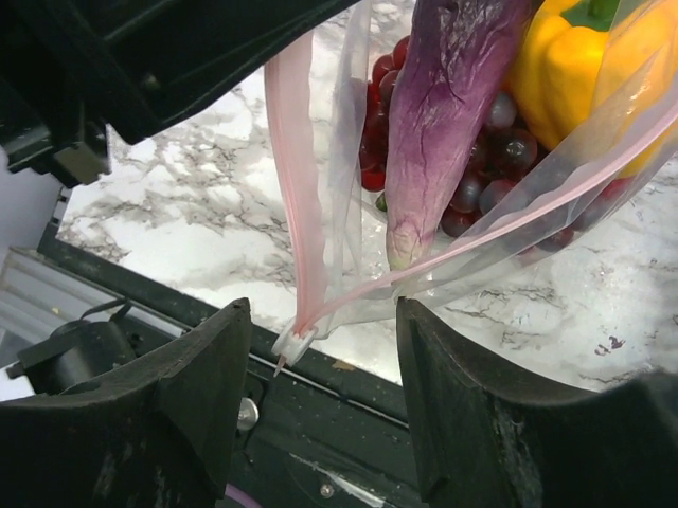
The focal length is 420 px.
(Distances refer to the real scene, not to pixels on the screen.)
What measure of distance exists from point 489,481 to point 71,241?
1.816 ft

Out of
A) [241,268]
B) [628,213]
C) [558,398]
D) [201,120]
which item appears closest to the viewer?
[558,398]

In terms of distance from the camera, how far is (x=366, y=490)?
0.352 metres

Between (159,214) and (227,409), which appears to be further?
(159,214)

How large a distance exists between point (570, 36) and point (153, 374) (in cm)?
17.4

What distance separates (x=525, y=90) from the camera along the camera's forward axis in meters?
0.173

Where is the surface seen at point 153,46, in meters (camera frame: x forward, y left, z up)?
(0.099, 0.046, 0.051)

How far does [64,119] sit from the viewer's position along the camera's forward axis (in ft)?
0.288

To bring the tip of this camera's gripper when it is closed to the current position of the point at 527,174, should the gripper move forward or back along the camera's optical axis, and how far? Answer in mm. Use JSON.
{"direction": "forward", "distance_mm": 28}

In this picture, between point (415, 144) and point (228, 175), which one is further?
point (228, 175)

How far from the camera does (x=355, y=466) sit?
1.176 feet

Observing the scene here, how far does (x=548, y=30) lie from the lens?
155 millimetres

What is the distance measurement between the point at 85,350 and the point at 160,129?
0.854 ft

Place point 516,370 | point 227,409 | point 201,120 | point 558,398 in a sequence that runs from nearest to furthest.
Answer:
point 558,398 → point 516,370 → point 227,409 → point 201,120

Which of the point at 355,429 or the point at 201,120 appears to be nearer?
the point at 355,429

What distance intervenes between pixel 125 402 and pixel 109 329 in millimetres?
301

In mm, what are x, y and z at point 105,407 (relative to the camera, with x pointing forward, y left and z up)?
(59, 34, -22)

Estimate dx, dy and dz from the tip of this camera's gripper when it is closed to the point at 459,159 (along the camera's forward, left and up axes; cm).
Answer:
(0.9, -5.0, 5.7)

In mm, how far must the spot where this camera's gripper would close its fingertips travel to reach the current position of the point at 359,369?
237

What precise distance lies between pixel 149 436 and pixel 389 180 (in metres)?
0.129

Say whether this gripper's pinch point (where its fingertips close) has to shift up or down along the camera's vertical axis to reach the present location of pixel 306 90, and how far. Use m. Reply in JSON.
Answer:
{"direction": "up", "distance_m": 0.073}

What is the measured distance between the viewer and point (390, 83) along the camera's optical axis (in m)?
0.193

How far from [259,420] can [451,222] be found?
0.282 m

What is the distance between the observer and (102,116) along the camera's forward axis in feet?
0.319

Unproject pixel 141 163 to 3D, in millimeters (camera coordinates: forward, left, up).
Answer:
(474, 231, 108)

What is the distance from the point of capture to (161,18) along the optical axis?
97 millimetres

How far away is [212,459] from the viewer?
0.331 feet
